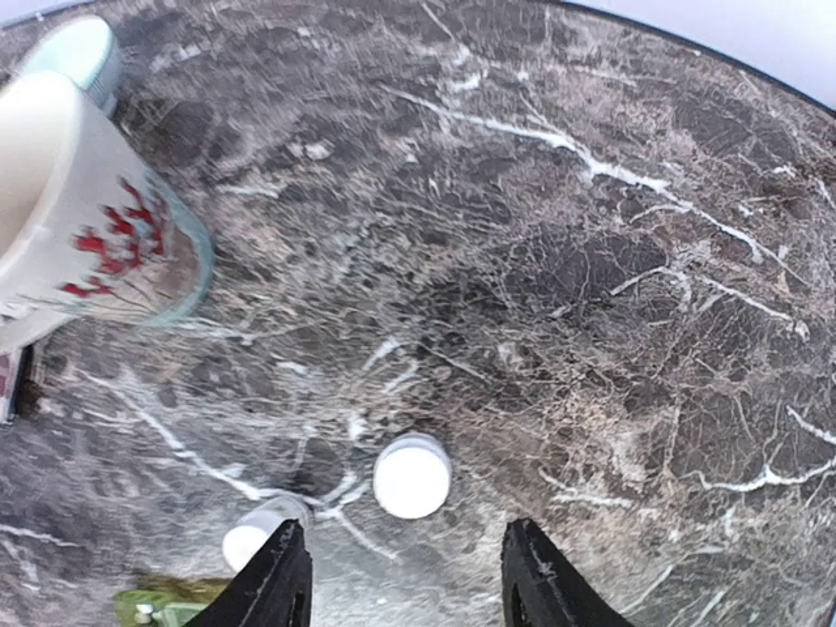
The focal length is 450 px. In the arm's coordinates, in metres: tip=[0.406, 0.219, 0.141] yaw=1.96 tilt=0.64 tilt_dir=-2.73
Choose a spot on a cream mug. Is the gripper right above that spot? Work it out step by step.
Cream mug: pixel (99, 242)
Where the gripper would land: (411, 483)
Gap right in the picture ≈ -0.117 m
Gap up in the picture ≈ 0.088 m
Picture right, in the arm's axes = (cos(yaw), sin(yaw)) = (cos(1.96), sin(1.96)) = (-0.379, 0.925)
Picture up, in the arm's axes = (-sin(yaw), cos(yaw)) = (-0.925, -0.379)
Move = gap right * picture right + gap up * picture up = -0.117 * (-0.379, 0.925) + 0.088 * (-0.925, -0.379) = (-0.037, -0.142) m
Goal = tip + move = (0.406, 0.219) + (-0.037, -0.142) = (0.369, 0.077) m
Distance to move = sqrt((-0.037)^2 + (-0.142)^2) = 0.147 m
Lined up (within 0.02 m)? 0.147 >= 0.02, so no
